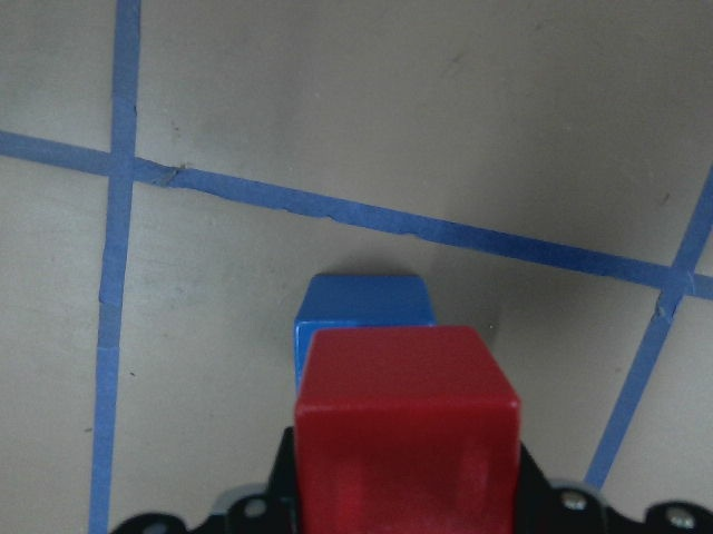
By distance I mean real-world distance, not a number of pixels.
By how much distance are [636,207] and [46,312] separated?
0.259 metres

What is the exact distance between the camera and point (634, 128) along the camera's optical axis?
20.2cm

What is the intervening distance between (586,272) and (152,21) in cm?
20.1

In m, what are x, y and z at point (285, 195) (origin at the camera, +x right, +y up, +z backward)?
(-0.030, 0.030, -0.214)

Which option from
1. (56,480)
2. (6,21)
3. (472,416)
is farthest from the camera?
(56,480)

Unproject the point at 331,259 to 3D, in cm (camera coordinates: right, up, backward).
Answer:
(-1.2, 0.3, -22.2)

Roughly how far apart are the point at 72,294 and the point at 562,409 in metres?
0.228

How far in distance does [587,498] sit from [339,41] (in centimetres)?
16.9

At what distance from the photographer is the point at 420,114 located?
0.203m

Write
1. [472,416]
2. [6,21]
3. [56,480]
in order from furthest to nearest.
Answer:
[56,480], [6,21], [472,416]

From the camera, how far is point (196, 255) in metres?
0.223

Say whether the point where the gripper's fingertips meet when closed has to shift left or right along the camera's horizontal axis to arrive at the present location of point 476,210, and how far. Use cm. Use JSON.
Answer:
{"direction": "right", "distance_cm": 3.7}

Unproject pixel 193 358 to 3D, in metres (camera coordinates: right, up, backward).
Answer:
(-0.076, -0.042, -0.238)

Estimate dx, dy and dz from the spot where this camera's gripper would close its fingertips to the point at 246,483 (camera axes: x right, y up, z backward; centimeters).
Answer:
(-6.7, -5.0, -9.7)

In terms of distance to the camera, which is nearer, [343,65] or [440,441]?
[440,441]

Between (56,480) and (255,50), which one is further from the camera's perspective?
(56,480)

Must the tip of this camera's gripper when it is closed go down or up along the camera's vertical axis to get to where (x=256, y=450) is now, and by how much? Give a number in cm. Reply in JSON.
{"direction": "down", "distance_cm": 3.2}

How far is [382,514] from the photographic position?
0.397 feet

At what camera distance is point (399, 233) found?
0.217 m

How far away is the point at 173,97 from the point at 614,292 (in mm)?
199

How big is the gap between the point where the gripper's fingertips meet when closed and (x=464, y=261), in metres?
0.091

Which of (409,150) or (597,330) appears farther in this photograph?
(597,330)

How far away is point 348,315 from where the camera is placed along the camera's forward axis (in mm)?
185

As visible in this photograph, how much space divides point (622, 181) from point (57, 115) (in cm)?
22.8

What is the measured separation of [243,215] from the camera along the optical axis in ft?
0.712

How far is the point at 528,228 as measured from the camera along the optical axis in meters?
0.215

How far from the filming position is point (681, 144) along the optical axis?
0.203m
